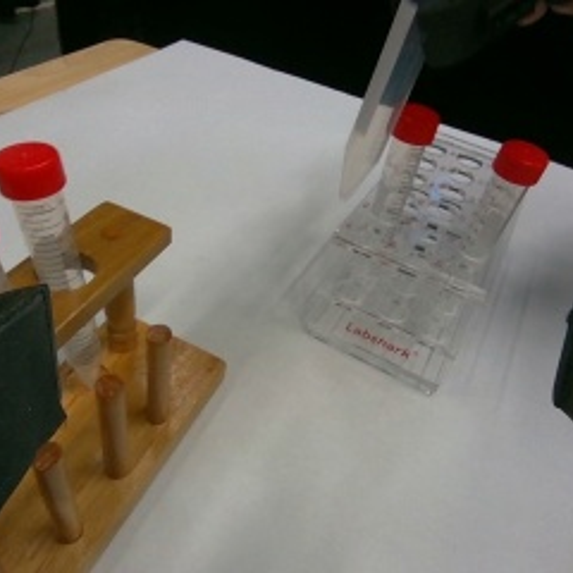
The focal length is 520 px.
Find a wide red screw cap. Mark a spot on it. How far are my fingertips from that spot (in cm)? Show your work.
Where the fingertips would meet: at (301, 321), depth ≈ 11.4 cm
Wide red screw cap: at (524, 161), depth ≈ 21.9 cm
Ahead = object depth - fingertip depth = 21.9 - 11.4 = 10.5 cm
Right of the fingertips ≈ 10.3 cm
Down from the fingertips ≈ -6.1 cm
Total distance = √(ahead² + right² + down²) = √(10.5² + 10.3² + (-6.1)²) = 15.9 cm
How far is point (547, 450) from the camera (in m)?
0.262
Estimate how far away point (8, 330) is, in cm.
7.2
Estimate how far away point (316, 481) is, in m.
0.237
